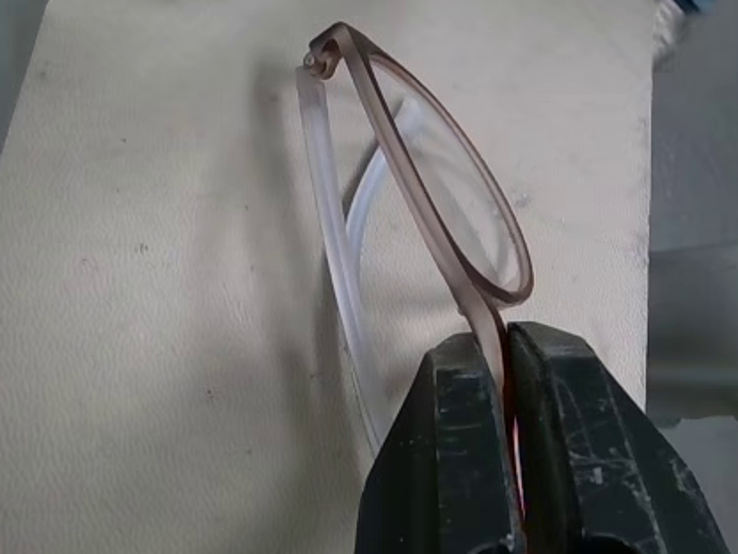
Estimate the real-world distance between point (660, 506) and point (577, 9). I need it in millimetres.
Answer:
approx. 152mm
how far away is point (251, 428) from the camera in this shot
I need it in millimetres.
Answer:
approx. 121mm
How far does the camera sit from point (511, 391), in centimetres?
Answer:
approx. 9.1cm
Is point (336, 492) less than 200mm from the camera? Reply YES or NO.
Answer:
YES
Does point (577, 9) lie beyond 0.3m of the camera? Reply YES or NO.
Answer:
NO
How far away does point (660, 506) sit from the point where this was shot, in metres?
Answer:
approx. 0.061m
